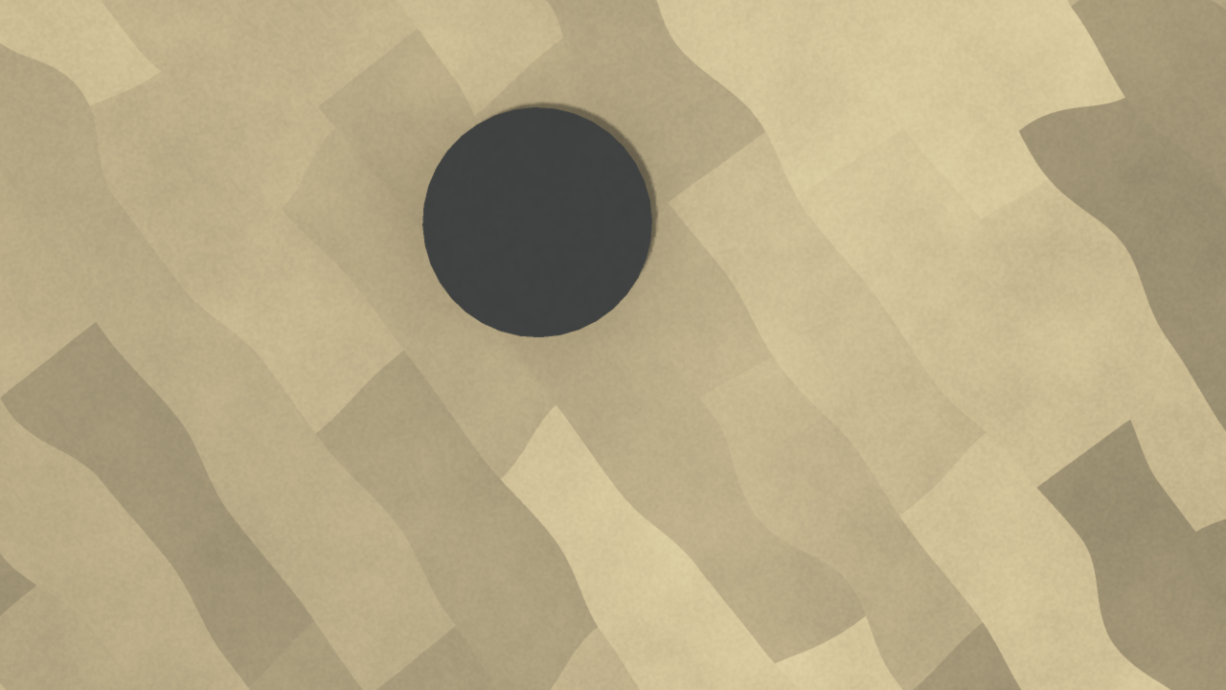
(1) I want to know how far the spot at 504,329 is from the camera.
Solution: About 14.3 in.
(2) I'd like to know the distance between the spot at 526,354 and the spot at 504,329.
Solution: About 0.8 in.
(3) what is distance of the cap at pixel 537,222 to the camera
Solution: About 14.2 in.
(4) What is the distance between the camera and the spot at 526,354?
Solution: About 15.0 in.
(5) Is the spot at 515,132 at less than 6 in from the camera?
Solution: No.
